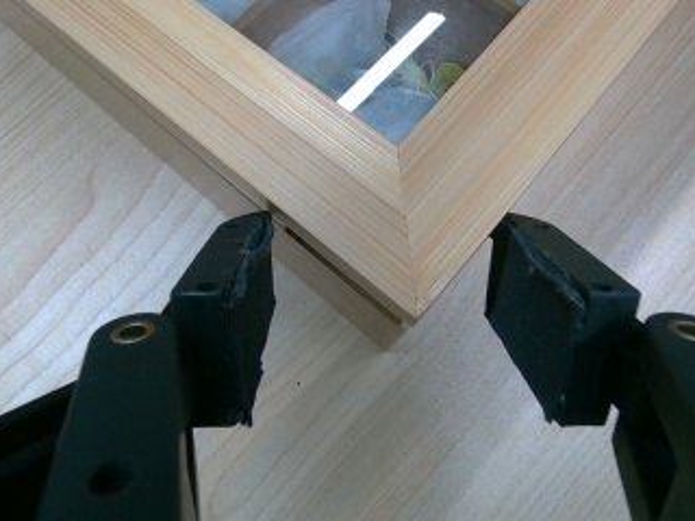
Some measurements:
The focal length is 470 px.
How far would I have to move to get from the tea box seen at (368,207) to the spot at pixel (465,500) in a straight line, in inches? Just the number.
4.4
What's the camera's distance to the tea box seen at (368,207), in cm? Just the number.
10.1
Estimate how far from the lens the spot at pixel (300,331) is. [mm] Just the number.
172
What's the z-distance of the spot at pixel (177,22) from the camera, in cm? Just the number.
11.0
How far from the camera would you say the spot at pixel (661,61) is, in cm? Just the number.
19.5
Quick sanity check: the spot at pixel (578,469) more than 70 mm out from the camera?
yes
